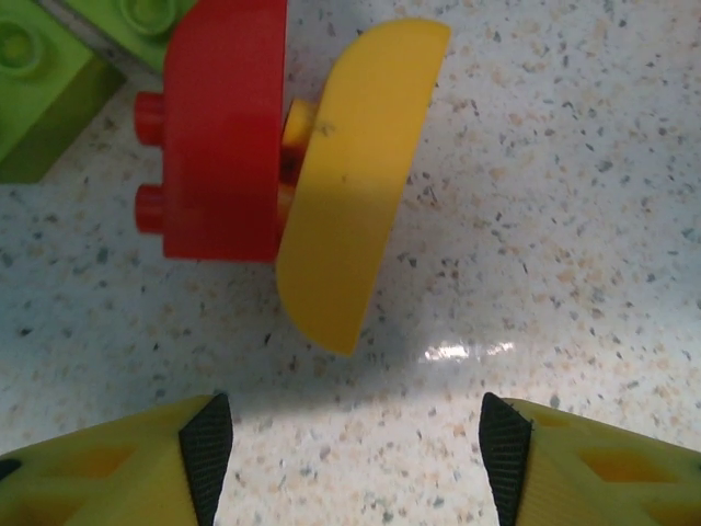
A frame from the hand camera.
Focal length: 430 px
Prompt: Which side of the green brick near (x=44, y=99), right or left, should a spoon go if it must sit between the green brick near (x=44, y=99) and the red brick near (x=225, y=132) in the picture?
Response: right

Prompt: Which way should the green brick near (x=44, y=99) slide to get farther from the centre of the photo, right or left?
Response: left

